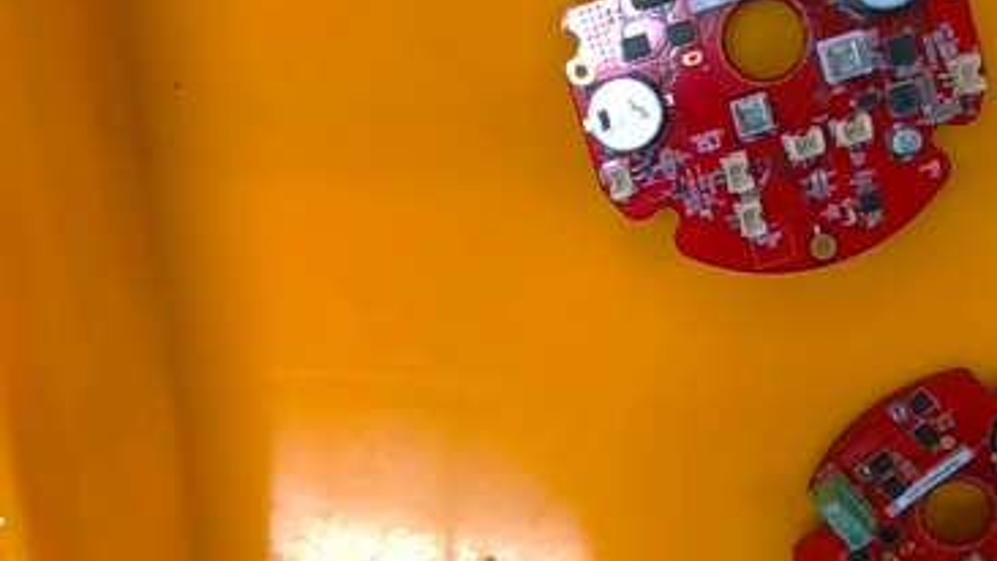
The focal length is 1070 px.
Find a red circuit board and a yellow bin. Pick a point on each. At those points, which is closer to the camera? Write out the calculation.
Red circuit board: at (851, 145), depth ≈ 24.2 cm
Yellow bin: at (320, 319), depth ≈ 27.9 cm
Comparison: 24.2 < 27.9
Closer: red circuit board
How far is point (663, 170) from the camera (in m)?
0.248
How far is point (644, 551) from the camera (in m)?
0.300
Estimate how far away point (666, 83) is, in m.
0.246
